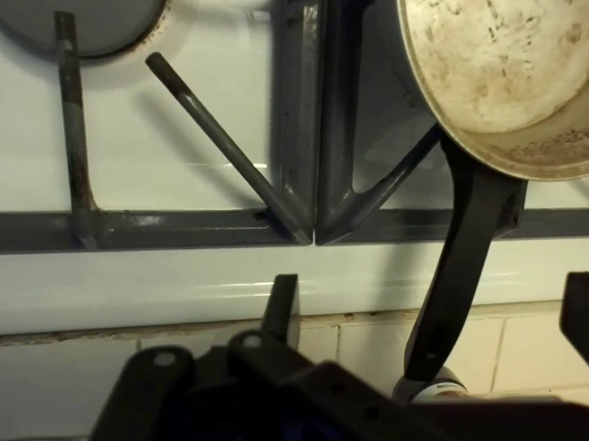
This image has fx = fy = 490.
**How long would a straight line from the spot at pixel (x=298, y=108) to the pot at (x=512, y=66) be in metres? A rough figure will do. Digits only.**
0.11

**Of the two, the spot at pixel (x=279, y=375) and the spot at pixel (x=181, y=72), which is closest to the camera?**
spot at pixel (x=279, y=375)

**Distance from the spot at pixel (x=412, y=71) to the spot at pixel (x=259, y=259) in metres? A rough figure will do. Digits only.**
0.14

**does the spot at pixel (x=298, y=108) sit further than 0.5 meters away from the lens**
no

**Depth-wise, how much farther is the spot at pixel (x=259, y=259) than the spot at pixel (x=412, y=71) in metres? A rough figure will do. Digits only.**
0.10

**From where the camera stands, is the spot at pixel (x=401, y=118) or the pot at (x=512, y=66) closer?**
pot at (x=512, y=66)

**If you measured from the camera, how much farther would the spot at pixel (x=13, y=191) be than the black handle at (x=462, y=252) in metres? A rough figure will do. Digits only.**
0.05

